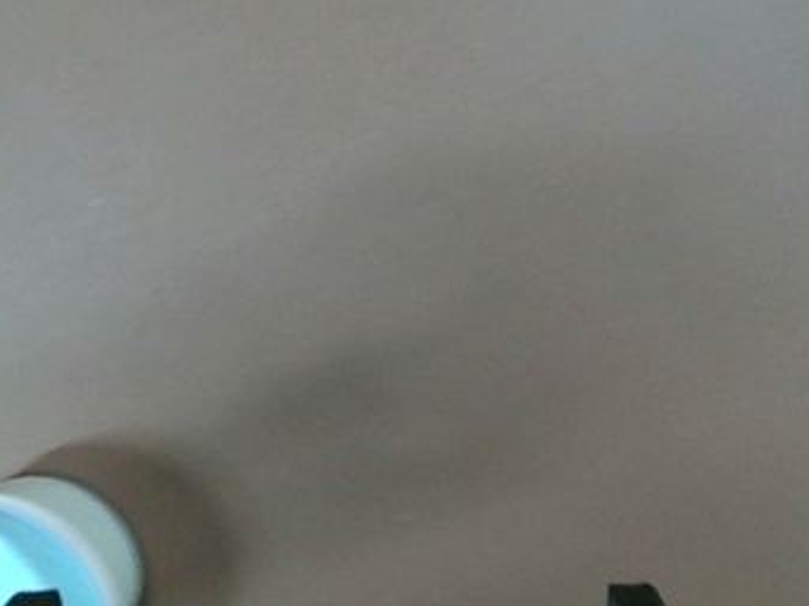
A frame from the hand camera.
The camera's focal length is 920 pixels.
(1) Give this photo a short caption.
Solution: Round container on a plain surface
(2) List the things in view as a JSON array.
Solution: ["white round container with light blue inside", "black gripper fingertips", "grey-brown surface"]
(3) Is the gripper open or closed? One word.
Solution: Open
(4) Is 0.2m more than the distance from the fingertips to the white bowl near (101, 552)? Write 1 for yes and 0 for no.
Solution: 0
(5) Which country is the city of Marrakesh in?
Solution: Marrakesh is in Morocco.
